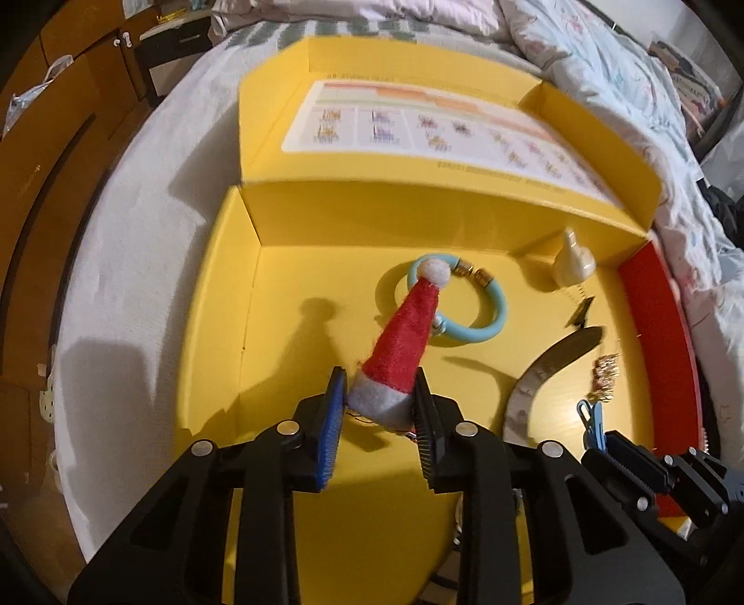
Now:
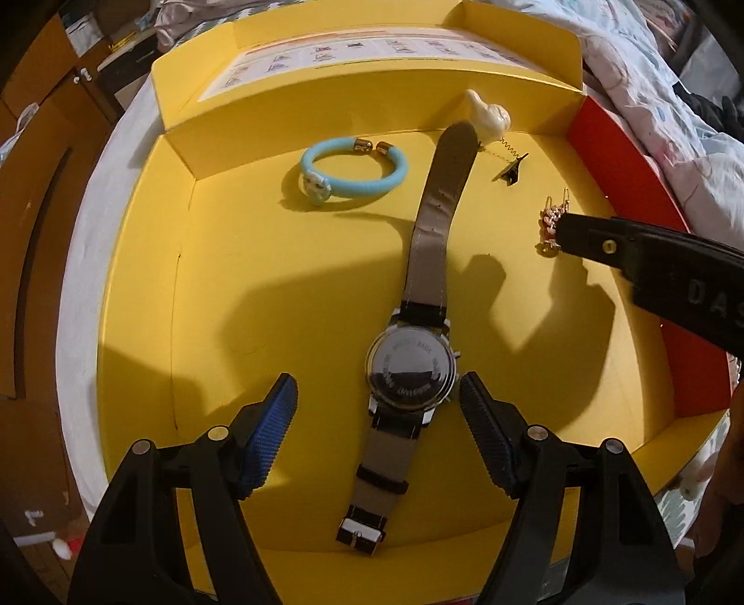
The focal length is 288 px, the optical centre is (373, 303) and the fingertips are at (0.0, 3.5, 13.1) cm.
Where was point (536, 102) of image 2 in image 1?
[609, 240]
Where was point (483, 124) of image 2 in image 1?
[573, 273]
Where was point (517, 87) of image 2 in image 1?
[603, 229]
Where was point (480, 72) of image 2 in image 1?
[584, 216]
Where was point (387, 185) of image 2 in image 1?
[491, 334]
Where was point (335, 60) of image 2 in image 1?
[454, 155]
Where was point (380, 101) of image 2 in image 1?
[489, 221]
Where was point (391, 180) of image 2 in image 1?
[495, 328]
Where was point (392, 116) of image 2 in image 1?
[493, 237]
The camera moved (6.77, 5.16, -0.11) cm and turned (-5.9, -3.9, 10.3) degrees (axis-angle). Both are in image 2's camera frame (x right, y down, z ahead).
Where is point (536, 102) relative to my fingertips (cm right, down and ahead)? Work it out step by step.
Match in image 1: (609, 240)
Lens distortion: too large to triangulate
Depth: about 15.3 cm
Right of the camera: about 12.4 cm
Down from the camera: about -15.3 cm
Offset = (right, down, depth) - fingertips = (12.4, -15.3, 15.3) - (0.0, 3.5, 13.1) = (12.4, -18.8, 2.2) cm
Between the fingers? no
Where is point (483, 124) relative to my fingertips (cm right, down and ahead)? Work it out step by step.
Match in image 1: (573, 273)
Lens distortion: too large to triangulate
Depth: about 14.7 cm
Right of the camera: about 7.0 cm
Down from the camera: about -11.3 cm
Offset = (right, down, depth) - fingertips = (7.0, -11.3, 14.7) - (0.0, 3.5, 13.1) = (7.0, -14.8, 1.6) cm
Between the fingers? no
